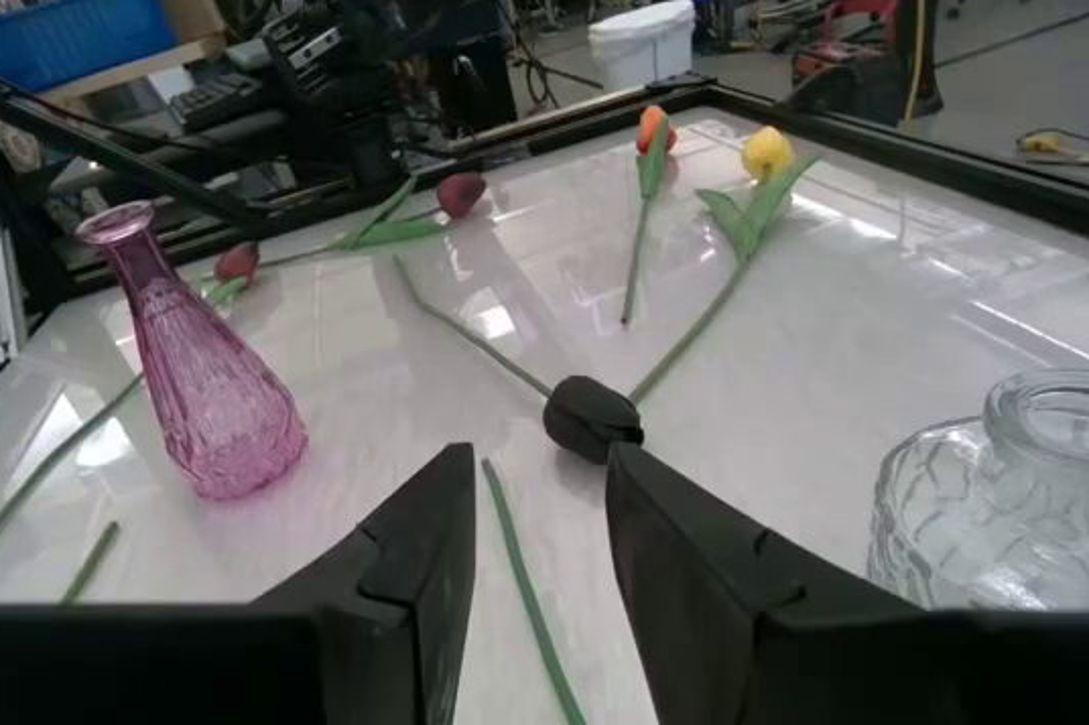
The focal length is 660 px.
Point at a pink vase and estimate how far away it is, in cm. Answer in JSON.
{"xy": [222, 401], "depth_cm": 32.2}
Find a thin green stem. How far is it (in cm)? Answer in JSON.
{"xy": [96, 555], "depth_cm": 33.1}
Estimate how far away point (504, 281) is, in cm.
48.0
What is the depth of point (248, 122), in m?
1.047
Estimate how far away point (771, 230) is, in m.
0.445
